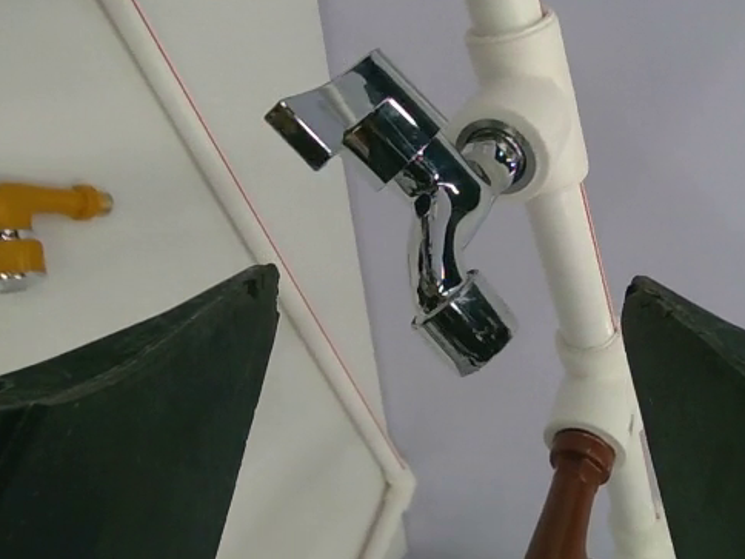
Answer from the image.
Operator: The chrome faucet seen at [370, 113] — how far ahead of the fingertips along the approach axis?
Robot: Roughly 3.5 centimetres
Operator: Estimate how much forward motion is left before the fingertips draw even with the orange-yellow faucet seen at [8, 257].
Robot: Roughly 13.0 centimetres
Operator: Compared with the jaws, is the chrome faucet seen at [370, 113] on the left or the right?
Robot: Left
Operator: For the brown faucet seen at [582, 459], what's the left/right correction for the gripper?
Robot: 5.6 centimetres to the right
Operator: Which direction, left or right, aligns the end effector with the orange-yellow faucet seen at [8, 257]?
Robot: Left
